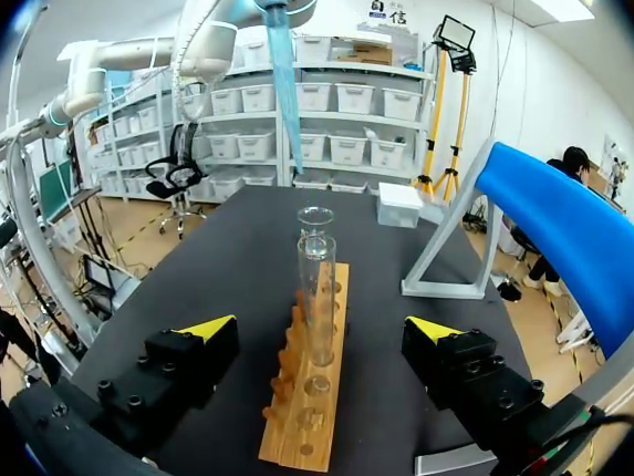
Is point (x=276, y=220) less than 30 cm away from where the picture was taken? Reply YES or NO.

NO

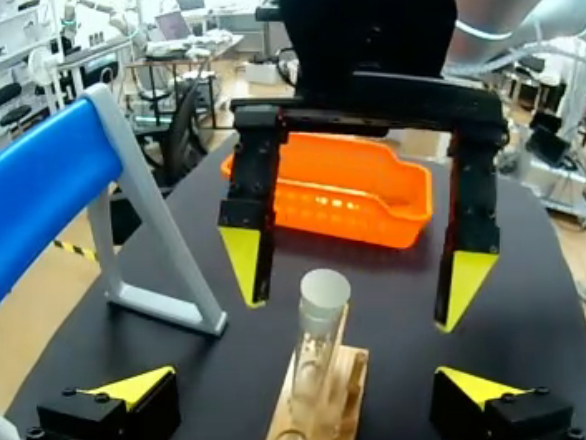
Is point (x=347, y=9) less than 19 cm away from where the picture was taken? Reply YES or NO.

YES

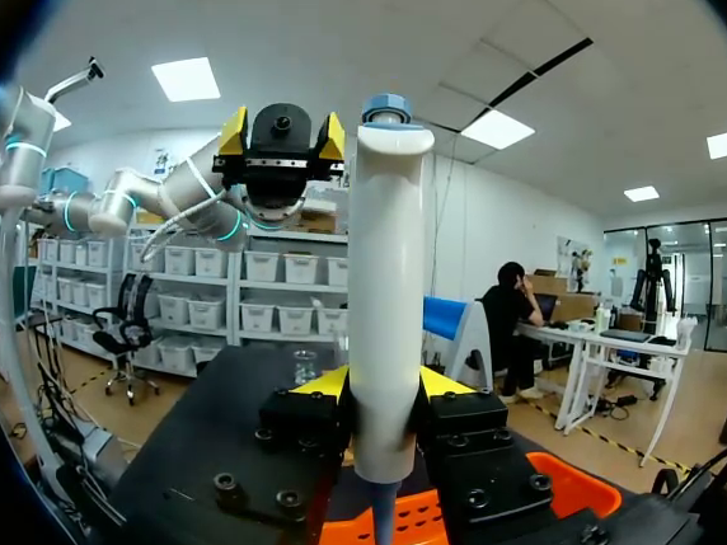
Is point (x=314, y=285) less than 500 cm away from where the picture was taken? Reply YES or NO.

YES

